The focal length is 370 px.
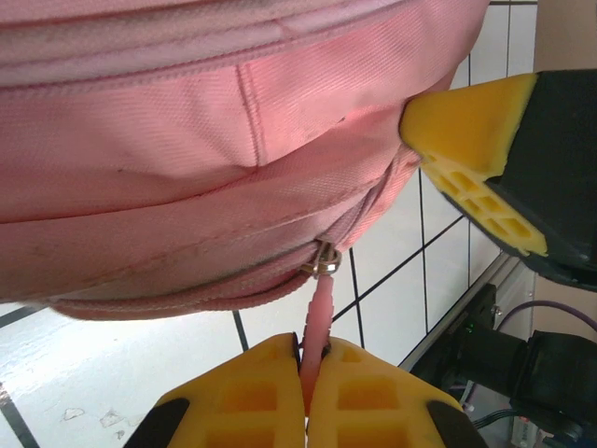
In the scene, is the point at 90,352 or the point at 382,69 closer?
the point at 382,69

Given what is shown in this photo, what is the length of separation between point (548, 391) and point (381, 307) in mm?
175

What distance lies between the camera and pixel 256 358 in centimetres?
7.9

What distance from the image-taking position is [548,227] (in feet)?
0.345

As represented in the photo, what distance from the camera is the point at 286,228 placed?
101 mm

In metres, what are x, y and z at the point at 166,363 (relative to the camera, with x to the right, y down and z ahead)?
(-0.064, 0.067, 0.179)

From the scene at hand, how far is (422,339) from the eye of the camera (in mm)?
372

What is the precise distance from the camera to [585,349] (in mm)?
332

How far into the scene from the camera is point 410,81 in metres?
0.118

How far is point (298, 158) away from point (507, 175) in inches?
2.39

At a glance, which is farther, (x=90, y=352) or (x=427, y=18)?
(x=90, y=352)

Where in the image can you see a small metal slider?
[326, 260]

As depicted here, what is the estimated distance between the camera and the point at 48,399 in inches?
5.75

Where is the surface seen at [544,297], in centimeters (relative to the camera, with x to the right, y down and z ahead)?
(44.0, 12.6, 64.9)

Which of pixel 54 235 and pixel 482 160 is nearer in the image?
pixel 54 235

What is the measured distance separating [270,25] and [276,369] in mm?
74

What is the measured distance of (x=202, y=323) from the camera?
0.625 ft

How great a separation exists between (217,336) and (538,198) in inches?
6.31
